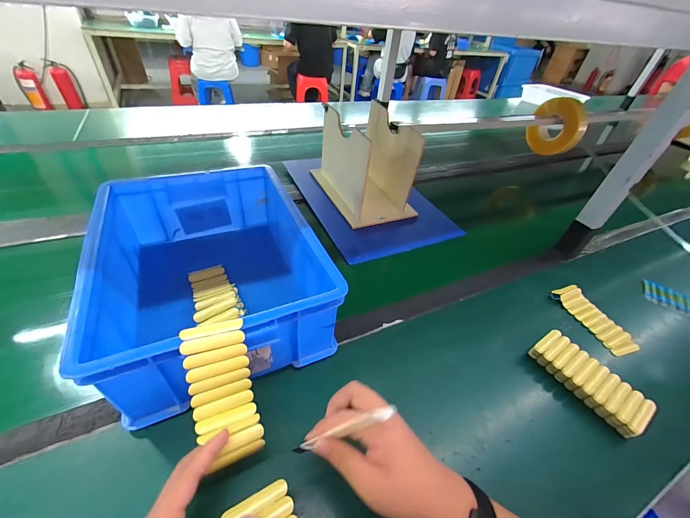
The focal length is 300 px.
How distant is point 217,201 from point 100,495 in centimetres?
49.0

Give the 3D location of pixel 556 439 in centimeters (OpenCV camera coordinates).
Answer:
(31.0, 26.3, 43.7)

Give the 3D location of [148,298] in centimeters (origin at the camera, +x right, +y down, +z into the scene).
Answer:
(-35.0, 7.0, 53.3)

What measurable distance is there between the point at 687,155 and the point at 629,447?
2161 millimetres

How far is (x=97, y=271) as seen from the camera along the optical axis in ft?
1.279

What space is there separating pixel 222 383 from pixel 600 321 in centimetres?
70.7

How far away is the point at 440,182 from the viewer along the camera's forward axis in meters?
1.850

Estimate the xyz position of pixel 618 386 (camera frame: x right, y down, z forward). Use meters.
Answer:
(0.419, 0.194, 0.456)

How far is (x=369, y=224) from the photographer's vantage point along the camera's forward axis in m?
0.771

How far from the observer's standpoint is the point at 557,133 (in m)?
1.071

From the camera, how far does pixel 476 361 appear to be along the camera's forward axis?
49.9 centimetres

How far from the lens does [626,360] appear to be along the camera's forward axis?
0.543m

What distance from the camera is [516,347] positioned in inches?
21.45

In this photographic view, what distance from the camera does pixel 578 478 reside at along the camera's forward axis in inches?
16.19

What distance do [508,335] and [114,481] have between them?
0.619 meters

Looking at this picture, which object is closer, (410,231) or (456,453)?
(456,453)

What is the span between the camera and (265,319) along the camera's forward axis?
0.343m

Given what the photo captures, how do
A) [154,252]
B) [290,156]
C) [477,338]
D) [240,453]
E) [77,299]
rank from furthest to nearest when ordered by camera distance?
[290,156] → [154,252] → [477,338] → [77,299] → [240,453]

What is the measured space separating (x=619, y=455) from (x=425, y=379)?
0.287 m

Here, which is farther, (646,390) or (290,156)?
(290,156)

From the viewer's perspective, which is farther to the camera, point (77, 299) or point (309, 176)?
point (309, 176)

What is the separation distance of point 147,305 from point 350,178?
506 millimetres

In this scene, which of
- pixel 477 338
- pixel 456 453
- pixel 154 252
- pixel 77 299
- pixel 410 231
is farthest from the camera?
pixel 410 231
